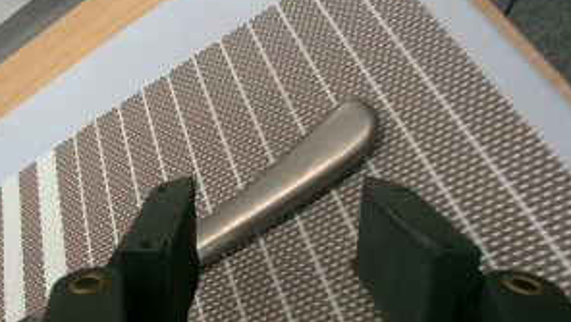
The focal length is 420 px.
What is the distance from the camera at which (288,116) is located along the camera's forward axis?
0.142 metres

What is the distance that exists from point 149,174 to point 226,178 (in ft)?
0.110

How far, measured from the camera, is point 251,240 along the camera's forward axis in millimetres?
127

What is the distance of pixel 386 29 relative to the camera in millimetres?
142

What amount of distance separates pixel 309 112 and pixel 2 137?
0.531 ft

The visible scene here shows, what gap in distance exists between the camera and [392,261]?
8.0 cm

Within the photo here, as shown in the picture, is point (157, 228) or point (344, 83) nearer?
point (157, 228)

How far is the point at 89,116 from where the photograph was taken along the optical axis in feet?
0.589

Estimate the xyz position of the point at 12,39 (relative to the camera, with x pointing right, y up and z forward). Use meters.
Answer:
(-1.045, 0.468, 1.524)

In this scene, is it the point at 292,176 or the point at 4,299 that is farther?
the point at 4,299

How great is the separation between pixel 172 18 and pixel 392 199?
0.463 ft

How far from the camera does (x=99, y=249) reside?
14.6 cm

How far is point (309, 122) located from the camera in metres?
0.138

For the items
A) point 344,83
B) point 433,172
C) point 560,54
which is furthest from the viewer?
point 560,54

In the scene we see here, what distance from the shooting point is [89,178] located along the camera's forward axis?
16.4cm

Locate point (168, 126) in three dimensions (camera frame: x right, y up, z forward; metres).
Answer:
(-0.045, 0.013, 0.159)

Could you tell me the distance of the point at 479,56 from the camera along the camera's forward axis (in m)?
0.127

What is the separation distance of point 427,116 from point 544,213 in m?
0.038

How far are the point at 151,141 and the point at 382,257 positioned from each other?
0.351 feet

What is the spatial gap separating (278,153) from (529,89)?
7.1 cm

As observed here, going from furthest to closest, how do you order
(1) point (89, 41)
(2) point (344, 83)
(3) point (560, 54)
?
(3) point (560, 54) → (1) point (89, 41) → (2) point (344, 83)

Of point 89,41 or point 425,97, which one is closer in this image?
point 425,97

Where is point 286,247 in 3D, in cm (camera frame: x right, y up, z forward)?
(0.0, -2.6, 12.2)
